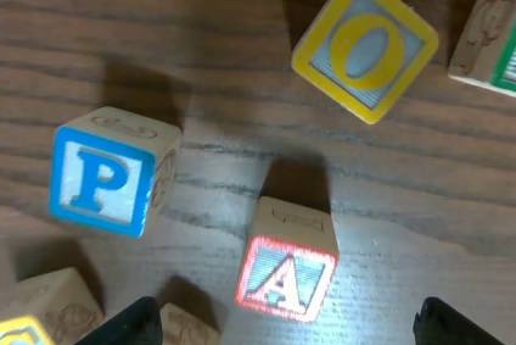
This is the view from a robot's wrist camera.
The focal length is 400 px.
Q1. I'd like to know the width of the yellow-framed block @ [392, 72]. Report lengths in centimeters.
A1. 3.1

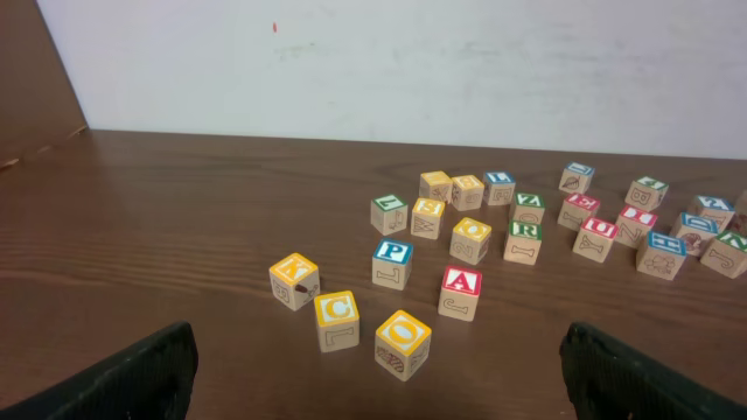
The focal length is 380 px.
Q2. I'd like to know the width of the pale block @ [294, 273]. Report lengths in centimeters.
A2. 4.4

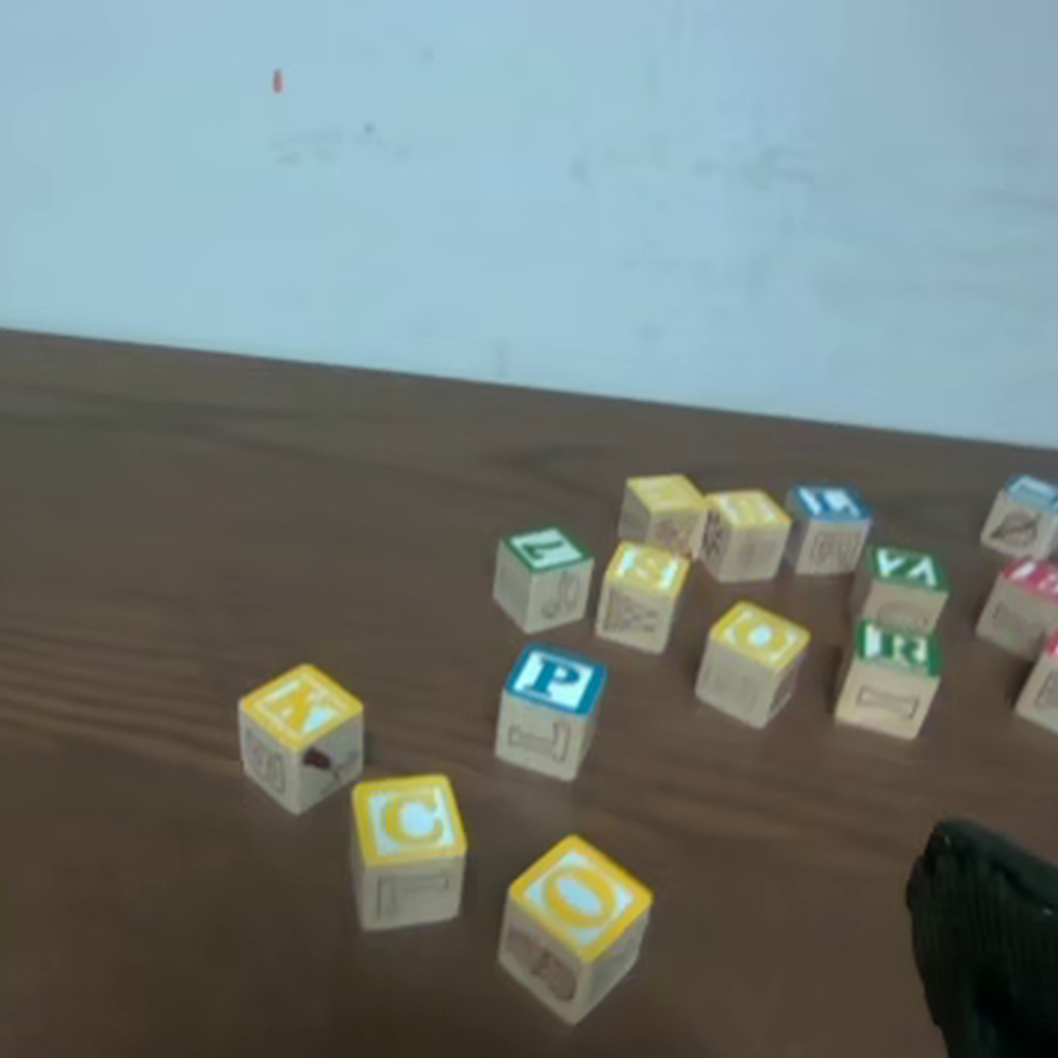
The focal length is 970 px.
Q3. I'd like to know the width of the yellow block @ [411, 830]. Report lengths in centimeters.
A3. 2.9

